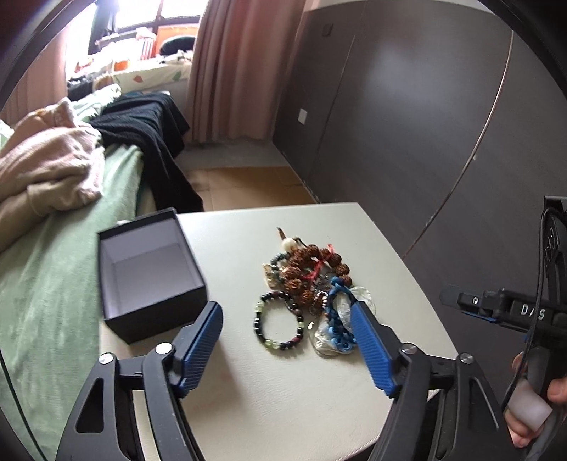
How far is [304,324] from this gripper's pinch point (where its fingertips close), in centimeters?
11.2

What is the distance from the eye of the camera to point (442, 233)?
53.2 cm

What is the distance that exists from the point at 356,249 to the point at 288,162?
1.223 metres

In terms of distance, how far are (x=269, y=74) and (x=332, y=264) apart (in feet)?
4.709

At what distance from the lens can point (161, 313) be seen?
0.526 ft

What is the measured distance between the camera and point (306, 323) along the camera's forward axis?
22.9cm

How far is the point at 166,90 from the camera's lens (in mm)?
1014

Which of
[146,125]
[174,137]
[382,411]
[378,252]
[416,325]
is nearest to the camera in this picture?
[382,411]

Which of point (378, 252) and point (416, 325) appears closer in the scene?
point (416, 325)

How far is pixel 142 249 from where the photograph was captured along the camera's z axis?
0.228 meters

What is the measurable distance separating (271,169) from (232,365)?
127.6 cm

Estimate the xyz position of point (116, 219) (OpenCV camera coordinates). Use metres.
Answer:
(-0.285, -0.045, 0.287)

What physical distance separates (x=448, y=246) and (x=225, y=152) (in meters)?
1.390

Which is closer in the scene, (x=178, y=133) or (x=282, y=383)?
(x=282, y=383)

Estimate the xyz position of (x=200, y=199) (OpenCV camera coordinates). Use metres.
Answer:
(-0.362, -0.201, 0.871)

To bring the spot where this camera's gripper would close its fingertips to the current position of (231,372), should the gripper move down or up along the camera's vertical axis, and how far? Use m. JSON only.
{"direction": "down", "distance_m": 0.083}

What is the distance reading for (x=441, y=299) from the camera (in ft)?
0.470

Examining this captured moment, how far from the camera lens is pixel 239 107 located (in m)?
1.262

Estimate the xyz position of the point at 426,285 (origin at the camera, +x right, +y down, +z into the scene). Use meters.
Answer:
(0.463, 0.127, 0.599)

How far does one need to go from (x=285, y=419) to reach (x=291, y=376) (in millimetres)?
46

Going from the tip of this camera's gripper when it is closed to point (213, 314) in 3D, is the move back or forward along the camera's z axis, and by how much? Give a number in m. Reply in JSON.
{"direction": "back", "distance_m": 0.033}

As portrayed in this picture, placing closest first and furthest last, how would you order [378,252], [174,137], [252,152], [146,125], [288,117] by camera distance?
[378,252] → [146,125] → [174,137] → [288,117] → [252,152]

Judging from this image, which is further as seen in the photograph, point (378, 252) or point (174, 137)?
point (174, 137)

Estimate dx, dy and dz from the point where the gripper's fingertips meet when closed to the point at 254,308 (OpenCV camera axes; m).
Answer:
(-0.033, 0.033, 0.098)

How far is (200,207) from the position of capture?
90.4 centimetres

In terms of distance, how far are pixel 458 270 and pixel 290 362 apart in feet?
1.897

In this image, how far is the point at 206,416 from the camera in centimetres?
13.9
